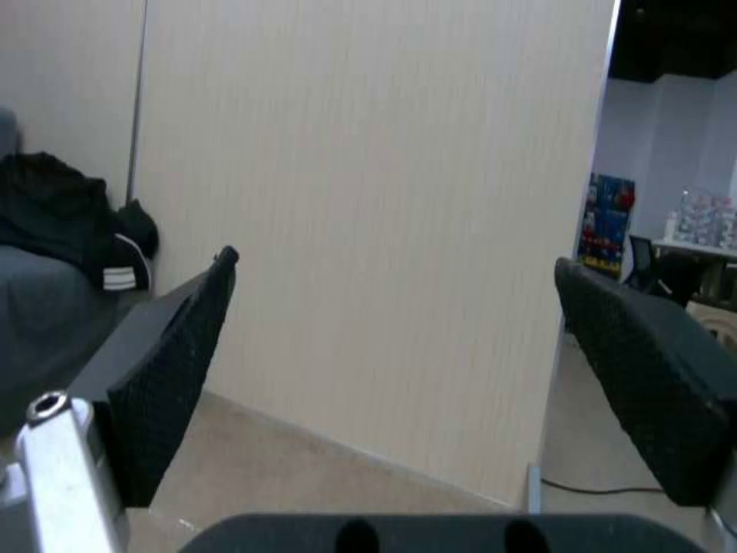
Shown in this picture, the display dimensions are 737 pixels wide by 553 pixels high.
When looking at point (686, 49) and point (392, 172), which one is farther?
point (686, 49)

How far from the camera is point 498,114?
0.926 m

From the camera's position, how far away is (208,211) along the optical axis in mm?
1127

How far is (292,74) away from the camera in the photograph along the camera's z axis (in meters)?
1.038

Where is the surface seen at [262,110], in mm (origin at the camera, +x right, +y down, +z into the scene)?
(-310, -354, 1066)

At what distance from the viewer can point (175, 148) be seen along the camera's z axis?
1.139 m

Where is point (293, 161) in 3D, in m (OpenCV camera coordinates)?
(-0.218, -0.243, 1.055)

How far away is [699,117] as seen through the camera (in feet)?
16.582

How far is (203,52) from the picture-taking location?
1095 millimetres

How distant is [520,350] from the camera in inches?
37.29

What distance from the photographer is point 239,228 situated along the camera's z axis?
110.7 cm

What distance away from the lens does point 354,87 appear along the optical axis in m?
1.002

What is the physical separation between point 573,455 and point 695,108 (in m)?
5.725

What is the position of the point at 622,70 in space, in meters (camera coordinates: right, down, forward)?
(3.624, -2.236, 5.366)

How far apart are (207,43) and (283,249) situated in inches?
19.99

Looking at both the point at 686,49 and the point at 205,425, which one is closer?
the point at 205,425

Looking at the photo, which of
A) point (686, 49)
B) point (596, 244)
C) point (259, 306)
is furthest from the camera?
point (596, 244)

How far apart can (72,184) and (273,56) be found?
26.72 inches

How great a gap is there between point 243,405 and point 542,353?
0.854 m

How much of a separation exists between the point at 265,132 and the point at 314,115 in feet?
0.500

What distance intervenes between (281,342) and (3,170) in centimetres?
89.1

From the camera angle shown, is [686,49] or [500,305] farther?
[686,49]

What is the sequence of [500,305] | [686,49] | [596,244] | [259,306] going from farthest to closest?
[596,244]
[686,49]
[259,306]
[500,305]
